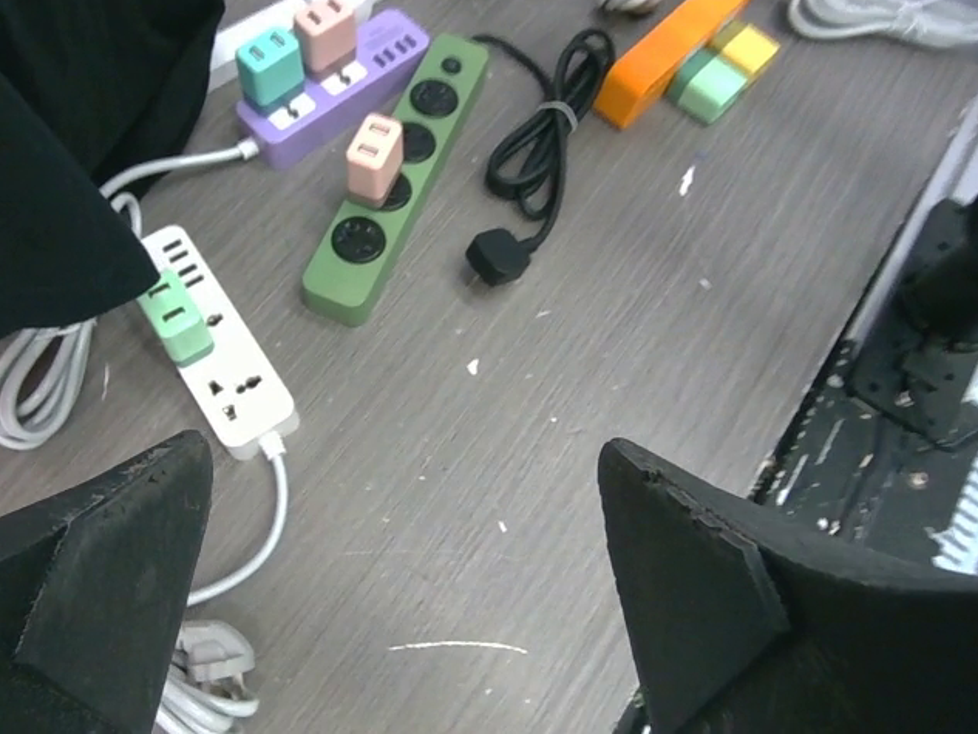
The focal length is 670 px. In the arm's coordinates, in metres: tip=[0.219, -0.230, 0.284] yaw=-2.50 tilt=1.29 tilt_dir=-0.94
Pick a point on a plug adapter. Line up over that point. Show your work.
Plug adapter: at (498, 255)
Going straight down, the gripper lands at: (392, 579)
Error right in the picture ≈ 0.066 m
Error up in the picture ≈ 0.198 m
Picture right, in the arm's axes = (cos(yaw), sin(yaw)) = (cos(-2.50), sin(-2.50)) = (-0.801, -0.598)
Picture up, in the arm's axes = (-sin(yaw), cos(yaw)) = (0.598, -0.801)
Move = error right × picture right + error up × picture up = 0.066 × (-0.801, -0.598) + 0.198 × (0.598, -0.801) = (0.066, -0.198) m
Target = tip + move = (0.219, -0.230) + (0.066, -0.198) = (0.285, -0.428) m
Length of the move = √(0.066² + (-0.198)²) = 0.209 m
Already lined up (within 0.02 m)? 0.209 ≥ 0.02, so no
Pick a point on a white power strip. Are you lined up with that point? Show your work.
White power strip: at (234, 382)
Going straight down, the gripper lands at: (392, 579)
Error right in the picture ≈ -0.097 m
Error up in the picture ≈ 0.110 m
Picture right, in the arm's axes = (cos(yaw), sin(yaw)) = (cos(-2.50), sin(-2.50)) = (-0.801, -0.598)
Picture up, in the arm's axes = (-sin(yaw), cos(yaw)) = (0.598, -0.801)
Move = error right × picture right + error up × picture up = -0.097 × (-0.801, -0.598) + 0.110 × (0.598, -0.801) = (0.143, -0.030) m
Target = tip + move = (0.219, -0.230) + (0.143, -0.030) = (0.362, -0.260) m
Length of the move = √(0.143² + (-0.030)²) = 0.146 m
Lined up (within 0.02 m)? 0.146 ≥ 0.02, so no
